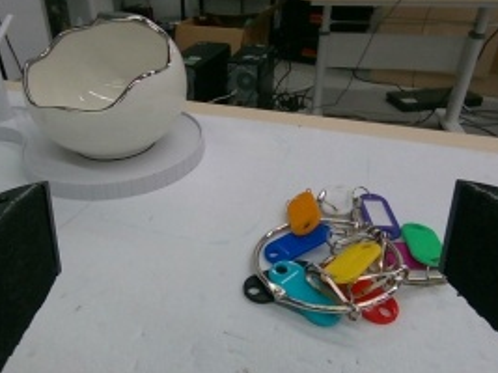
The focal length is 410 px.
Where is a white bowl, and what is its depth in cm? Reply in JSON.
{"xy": [105, 81], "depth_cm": 38.6}
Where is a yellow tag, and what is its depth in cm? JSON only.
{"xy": [360, 254], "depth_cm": 23.2}
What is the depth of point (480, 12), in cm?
150.6
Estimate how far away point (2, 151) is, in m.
0.393
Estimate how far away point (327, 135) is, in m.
0.401
